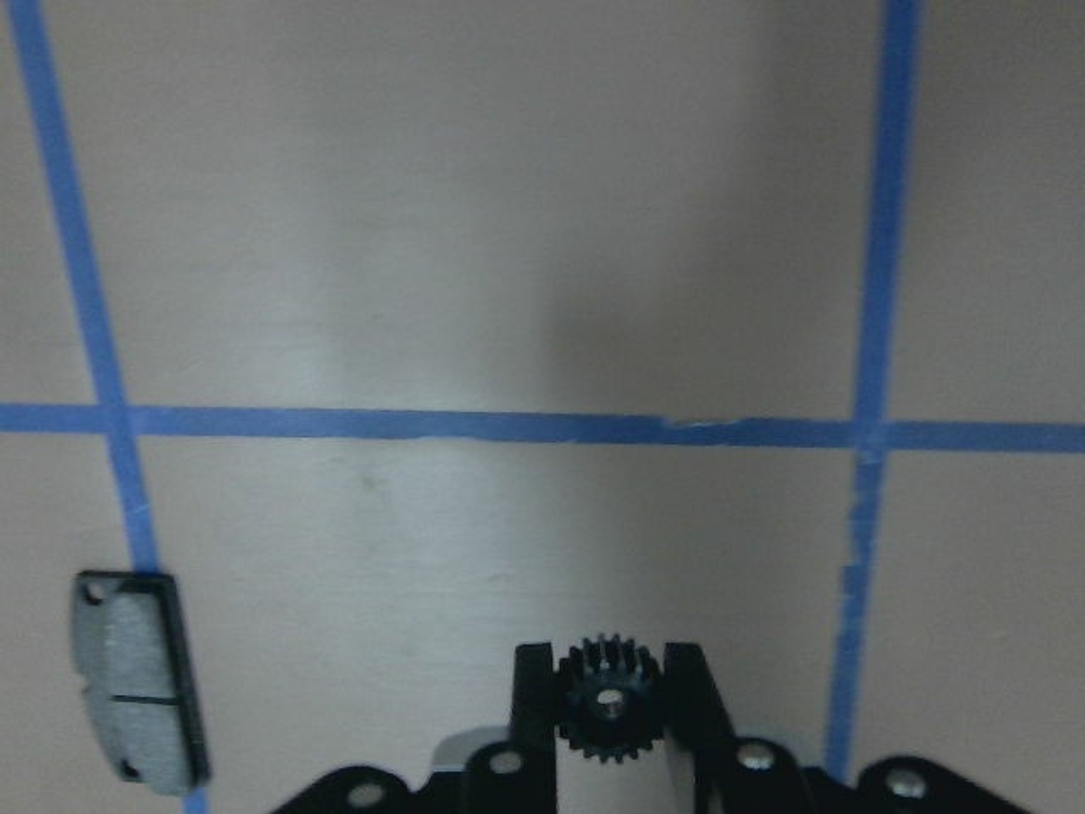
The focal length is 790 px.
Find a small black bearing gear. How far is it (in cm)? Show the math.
Position in the image: (607, 679)
Endpoints: (562, 700), (657, 697)
Apparent size = √((657 − 562)² + (700 − 697)²) = 95 px
Physical size ≈ 1.7 cm
Depth = focal length × physical size ÷ apparent size = 790 × 1.7 ÷ 95 = 14.1 cm
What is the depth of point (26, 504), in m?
0.26
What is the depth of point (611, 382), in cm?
23.9
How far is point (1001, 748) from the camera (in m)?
0.28
